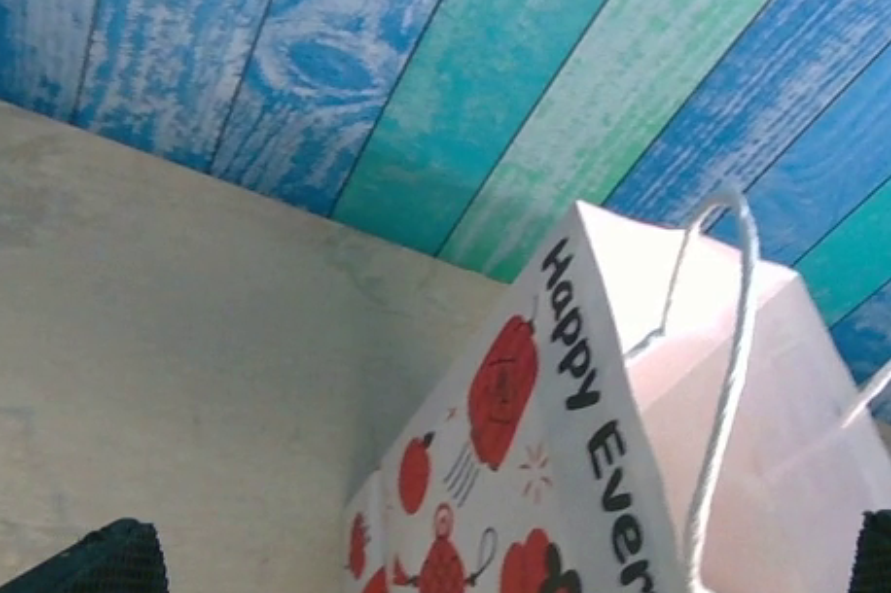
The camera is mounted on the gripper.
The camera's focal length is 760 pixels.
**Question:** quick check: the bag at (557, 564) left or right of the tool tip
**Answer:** right

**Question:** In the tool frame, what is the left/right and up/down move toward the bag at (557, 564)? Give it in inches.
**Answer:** right: 0.6 inches, down: 4.4 inches

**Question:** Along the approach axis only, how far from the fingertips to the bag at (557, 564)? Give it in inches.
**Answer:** ~4.1 inches

